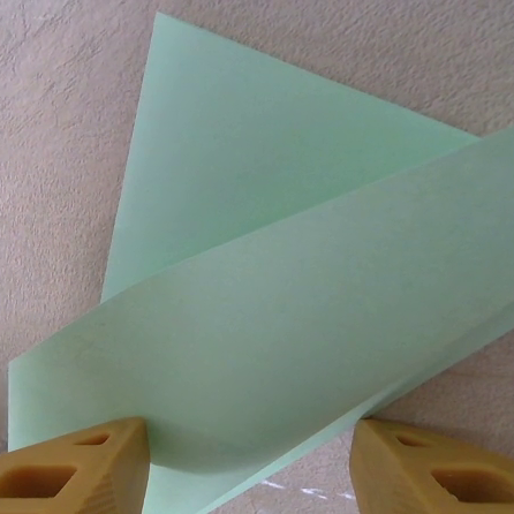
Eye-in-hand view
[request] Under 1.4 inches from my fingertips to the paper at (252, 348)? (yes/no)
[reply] Yes
